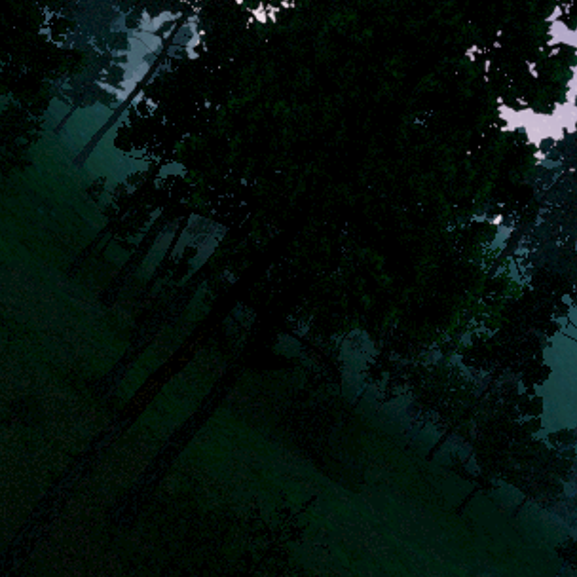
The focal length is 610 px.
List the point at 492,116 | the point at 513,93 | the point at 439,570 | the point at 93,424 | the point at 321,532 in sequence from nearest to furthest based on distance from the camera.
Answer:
the point at 492,116 → the point at 513,93 → the point at 93,424 → the point at 321,532 → the point at 439,570

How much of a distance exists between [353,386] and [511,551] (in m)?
24.5

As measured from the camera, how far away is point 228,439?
45546mm

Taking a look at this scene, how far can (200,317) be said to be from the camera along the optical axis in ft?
72.1

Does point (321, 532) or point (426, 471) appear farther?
point (426, 471)

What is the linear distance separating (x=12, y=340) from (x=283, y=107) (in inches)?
1036

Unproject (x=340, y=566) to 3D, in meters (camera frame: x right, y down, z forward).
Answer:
(3.32, 16.67, 38.80)

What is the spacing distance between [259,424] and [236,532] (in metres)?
18.5

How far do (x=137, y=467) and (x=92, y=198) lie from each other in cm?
4464

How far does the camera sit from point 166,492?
3364 cm

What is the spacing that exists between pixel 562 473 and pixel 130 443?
1955 inches

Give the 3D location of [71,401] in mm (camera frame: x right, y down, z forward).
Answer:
(-11609, 5891, 34417)

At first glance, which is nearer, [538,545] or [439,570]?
[439,570]

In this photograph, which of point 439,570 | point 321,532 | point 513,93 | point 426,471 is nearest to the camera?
point 513,93

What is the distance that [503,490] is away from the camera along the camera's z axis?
7502cm

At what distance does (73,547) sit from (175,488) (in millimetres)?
9106

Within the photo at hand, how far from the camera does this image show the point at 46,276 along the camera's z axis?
46.0 metres

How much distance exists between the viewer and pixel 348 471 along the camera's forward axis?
53.6m

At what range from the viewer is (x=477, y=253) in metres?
17.6

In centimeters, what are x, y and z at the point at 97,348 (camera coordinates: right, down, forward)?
(-1253, 374, 4186)

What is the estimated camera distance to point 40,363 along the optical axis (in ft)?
115

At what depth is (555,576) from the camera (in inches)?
2489
